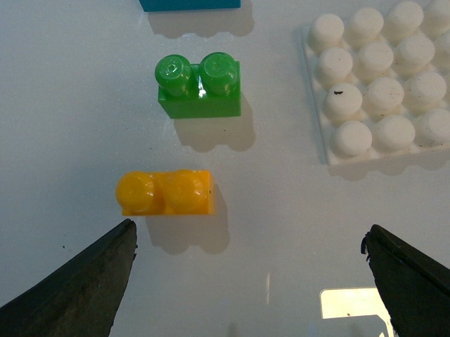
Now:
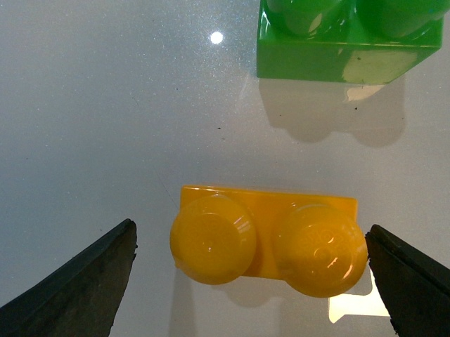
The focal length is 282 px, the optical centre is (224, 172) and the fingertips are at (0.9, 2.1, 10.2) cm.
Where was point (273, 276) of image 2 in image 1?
[171, 213]
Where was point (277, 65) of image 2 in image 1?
[174, 112]
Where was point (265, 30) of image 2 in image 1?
[160, 95]
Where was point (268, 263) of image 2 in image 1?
[167, 206]
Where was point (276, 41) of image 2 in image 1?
[167, 100]
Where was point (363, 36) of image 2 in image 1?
[206, 94]
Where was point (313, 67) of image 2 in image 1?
[194, 110]
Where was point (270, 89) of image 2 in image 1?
[179, 124]
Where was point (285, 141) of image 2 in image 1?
[191, 152]
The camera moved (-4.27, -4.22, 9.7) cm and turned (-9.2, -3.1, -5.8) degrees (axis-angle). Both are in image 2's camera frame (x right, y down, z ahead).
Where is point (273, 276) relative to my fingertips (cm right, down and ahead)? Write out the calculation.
Match in image 1: (171, 213)
Lens distortion: small
Corrected for the turn = (171, 213) rotated by (9.2, 3.1, 5.8) degrees = (186, 163)
Shift in y = 163 - 276 = -113 px
Pixels from centre = 163 - 172 = -9 px
Depth = (focal length × move down - pixels from centre × move ahead) / shift = (282 × (-4.22) - (-9) × 9.7) / (-113) = (-1190.04 - (-87.3)) / (-113) = -1102.74 / (-113) = 9.8 cm
Right of the camera = (x - centre x) × depth / focal length = (273 - 224) × 9.8 / 282 = 1.7 cm
Down from the camera = (y - centre y) × depth / focal length = (276 - 172) × 9.8 / 282 = 3.6 cm
Offset = (right, down, depth) - fingertips = (1.7, 3.6, 9.8) - (0.9, 2.1, 10.2) = (0.8, 1.5, -0.4) cm
Between the fingers? maybe
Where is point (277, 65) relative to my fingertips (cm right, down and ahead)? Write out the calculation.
Match in image 1: (174, 112)
Lens distortion: small
Corrected for the turn = (174, 112) rotated by (9.2, 3.1, 5.8) degrees = (196, 59)
Shift in x = 196 - 277 = -81 px
Pixels from centre = 196 - 224 = -28 px
Depth = (focal length × move right - pixels from centre × move ahead) / shift = (282 × (-4.27) - (-28) × 9.7) / (-81) = (-1204.14 - (-271.6)) / (-81) = -932.54 / (-81) = 11.5 cm
Right of the camera = (x - centre x) × depth / focal length = (277 - 224) × 11.5 / 282 = 2.2 cm
Down from the camera = (y - centre y) × depth / focal length = (65 - 172) × 11.5 / 282 = -4.4 cm
Offset = (right, down, depth) - fingertips = (2.2, -4.4, 11.5) - (0.9, 2.1, 10.2) = (1.3, -6.5, 1.3) cm
Between the fingers? no
